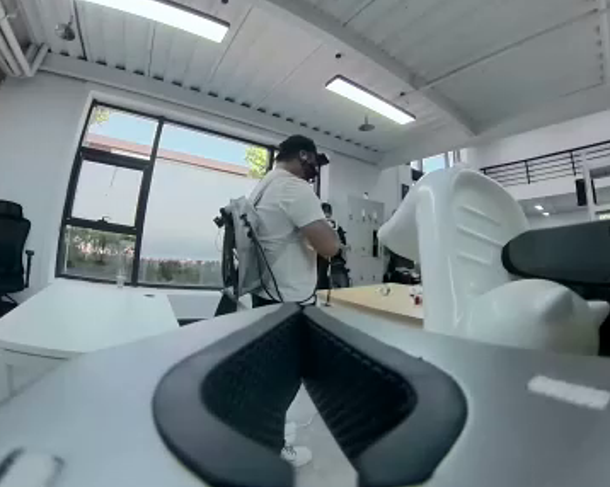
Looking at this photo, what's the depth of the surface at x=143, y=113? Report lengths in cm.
Approximately 259.8 centimeters.
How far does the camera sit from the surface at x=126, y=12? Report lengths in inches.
The surface at x=126, y=12 sits about 51.6 inches away.
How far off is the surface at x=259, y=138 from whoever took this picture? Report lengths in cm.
331.1 centimeters, roughly.
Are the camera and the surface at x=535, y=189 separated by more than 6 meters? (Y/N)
N
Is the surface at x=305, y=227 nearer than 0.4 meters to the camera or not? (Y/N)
N
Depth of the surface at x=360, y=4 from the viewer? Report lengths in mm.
Close to 1331 millimeters.
